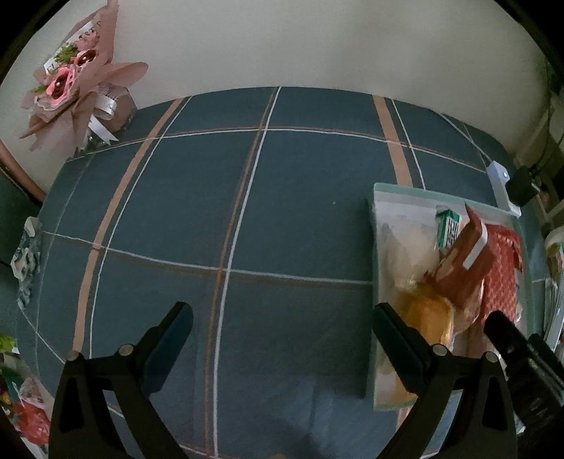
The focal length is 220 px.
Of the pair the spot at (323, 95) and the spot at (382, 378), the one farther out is the spot at (323, 95).
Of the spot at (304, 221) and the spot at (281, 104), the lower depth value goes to the spot at (304, 221).
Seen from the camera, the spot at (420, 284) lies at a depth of 0.155 meters.
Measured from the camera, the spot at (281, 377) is 0.174 meters away.
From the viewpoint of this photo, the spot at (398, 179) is 0.255 meters away.
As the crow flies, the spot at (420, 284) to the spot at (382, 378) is 0.098 meters.
